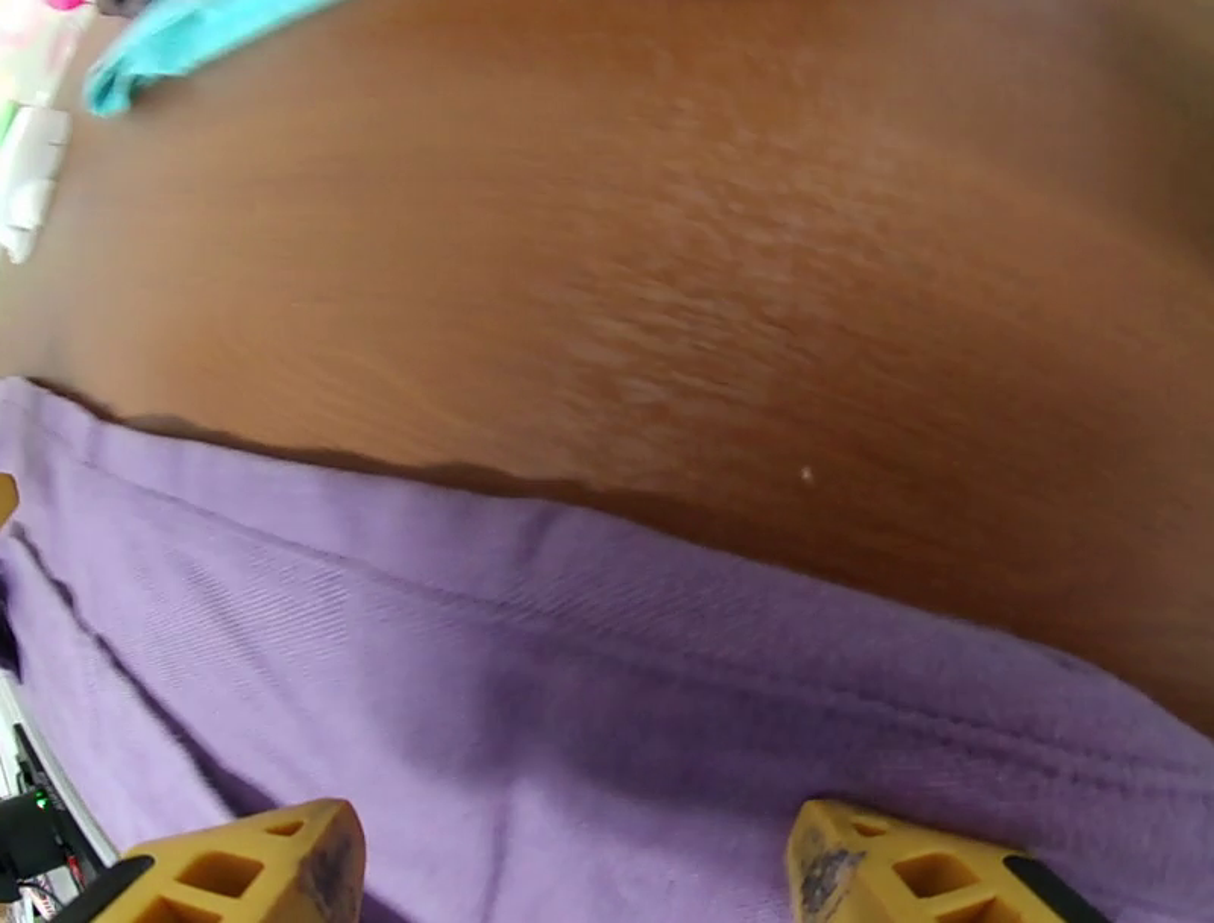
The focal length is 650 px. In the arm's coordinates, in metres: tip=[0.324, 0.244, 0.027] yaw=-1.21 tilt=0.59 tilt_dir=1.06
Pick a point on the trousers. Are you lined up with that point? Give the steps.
Trousers: at (531, 682)
Going straight down, the gripper lands at: (635, 793)
Offset right in the picture ≈ -0.019 m
Offset up in the picture ≈ 0.018 m
Picture right, in the arm's axes = (cos(yaw), sin(yaw)) = (cos(-1.21), sin(-1.21)) = (0.353, -0.936)
Picture up, in the arm's axes = (-sin(yaw), cos(yaw)) = (0.936, 0.353)
Move = offset right × picture right + offset up × picture up = -0.019 × (0.353, -0.936) + 0.018 × (0.936, 0.353) = (0.010, 0.024) m
Target = tip + move = (0.324, 0.244) + (0.010, 0.024) = (0.334, 0.268) m
Distance to move = √(0.010² + 0.024²) = 0.026 m
Lined up (within 0.02 m)? 0.026 ≥ 0.02, so no
